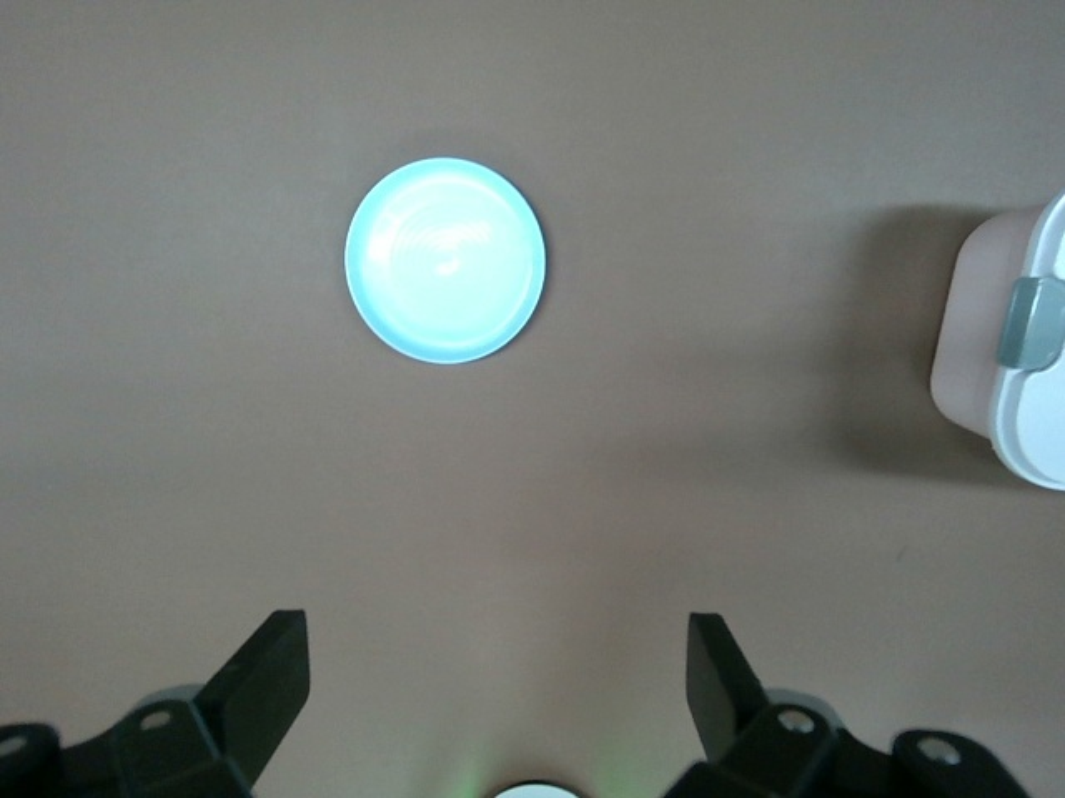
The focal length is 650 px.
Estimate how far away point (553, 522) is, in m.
0.657
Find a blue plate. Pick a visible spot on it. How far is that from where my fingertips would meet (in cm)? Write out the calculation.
Where the fingertips would meet: pixel (497, 649), depth ≈ 16.4 cm
Blue plate: pixel (445, 256), depth ≈ 60.1 cm
Ahead = object depth − fingertip depth = 60.1 − 16.4 = 43.7 cm
Right of the fingertips ≈ -7.6 cm
Down from the fingertips ≈ -20.1 cm
Distance = √(ahead² + right² + down²) = √(43.7² + (-7.6)² + (-20.1)²) = 48.7 cm
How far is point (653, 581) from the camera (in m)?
0.666
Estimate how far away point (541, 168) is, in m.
0.591
